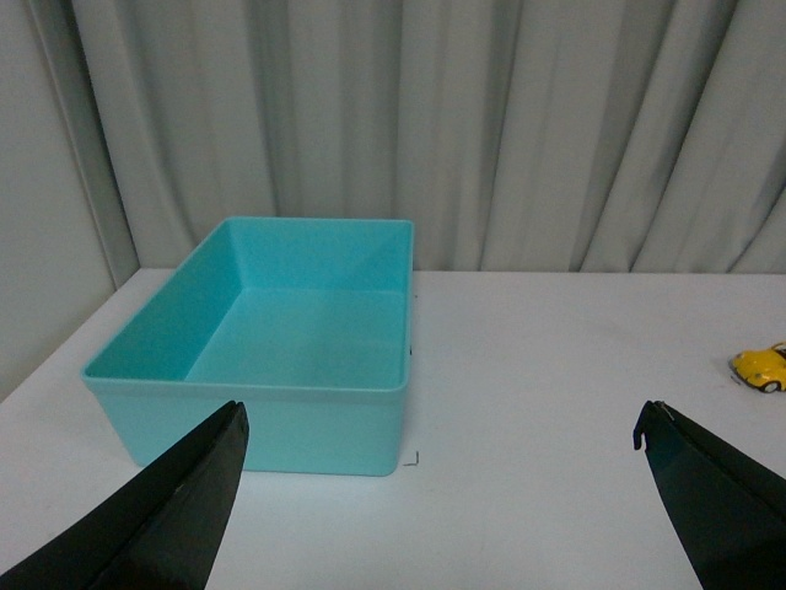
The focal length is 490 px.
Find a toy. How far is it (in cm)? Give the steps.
Pixel: (762, 365)
Edge pixels: (757, 349), (757, 389)
Span in pixels = 389 - 349 = 40 px
Real span ≈ 4.2 cm
Distance from the camera = focal length · real span / span in pixels = 490 · 4.2 / 40 = 51.5 cm
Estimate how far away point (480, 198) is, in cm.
63.1
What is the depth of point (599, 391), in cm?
49.4
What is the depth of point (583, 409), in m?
0.47
